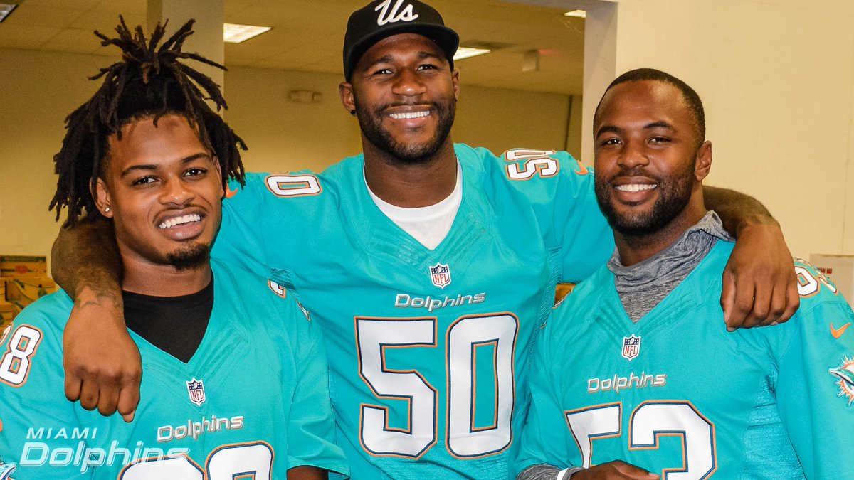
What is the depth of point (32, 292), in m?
5.566
